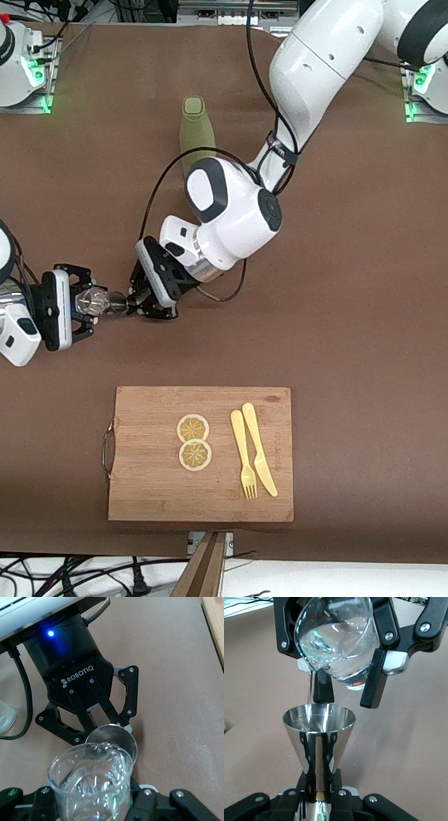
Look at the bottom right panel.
Please tell me the depth of point (x=419, y=784) as seen from the camera.
A: 22.3 cm
B: 9.9 cm
C: 14.8 cm
-> A
Please tell me the depth of the steel jigger at (x=318, y=737) as seen from the camera.
A: 5.4 cm
B: 9.7 cm
-> B
Please tell me the depth of point (x=311, y=810) as seen from the camera.
A: 7.9 cm
B: 13.8 cm
-> B
Please tell me the depth of point (x=268, y=772) as seen from the camera.
A: 6.1 cm
B: 11.1 cm
C: 20.2 cm
-> C
Please tell me the depth of point (x=277, y=622) as seen from the camera.
A: 32.4 cm
B: 14.9 cm
-> B
